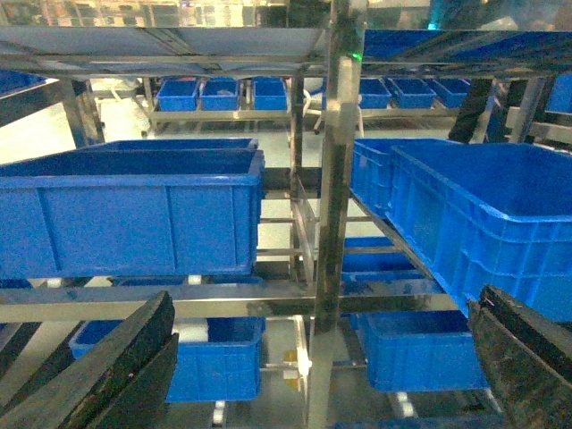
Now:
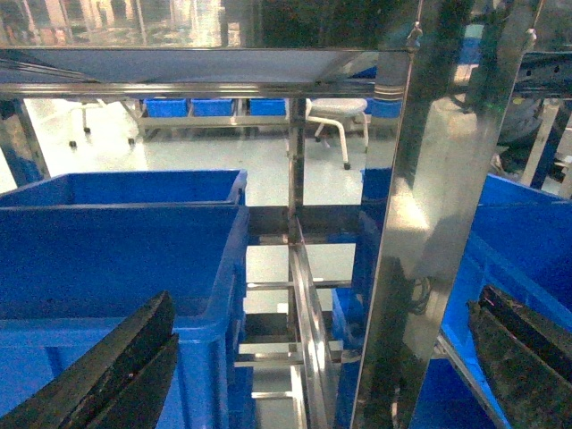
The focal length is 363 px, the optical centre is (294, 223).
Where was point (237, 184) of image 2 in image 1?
[252, 143]
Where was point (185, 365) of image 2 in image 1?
[235, 204]
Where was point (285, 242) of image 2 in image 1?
[287, 197]
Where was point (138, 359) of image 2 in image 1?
on the gripper
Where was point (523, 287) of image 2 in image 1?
[426, 171]
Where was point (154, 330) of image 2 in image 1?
on the gripper
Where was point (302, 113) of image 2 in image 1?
[301, 91]
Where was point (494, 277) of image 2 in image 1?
[416, 173]
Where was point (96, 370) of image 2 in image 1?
on the gripper
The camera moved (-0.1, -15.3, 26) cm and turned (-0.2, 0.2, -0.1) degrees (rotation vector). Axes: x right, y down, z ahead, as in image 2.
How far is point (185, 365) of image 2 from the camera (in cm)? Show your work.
Same point in image 1: (235, 204)
Lens distortion: small
With the camera's turn undone = (235, 204) rotated by (0.2, -0.2, 0.1) degrees = (234, 203)
Disparity in y = 203 - 365 = -162 px
Pixels from centre = 203 - 223 = -20 px
Depth = (focal length * move down - pixels from centre * move ahead) / disparity = (363 * (-15.3) - (-20) * 26) / (-162) = (-5553.9 - (-520)) / (-162) = -5033.9 / (-162) = 31.1 cm
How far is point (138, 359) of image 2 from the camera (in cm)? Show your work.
Same point in image 1: it moves with the camera, so can't triangulate
Depth by eye ≈ 8.0 cm
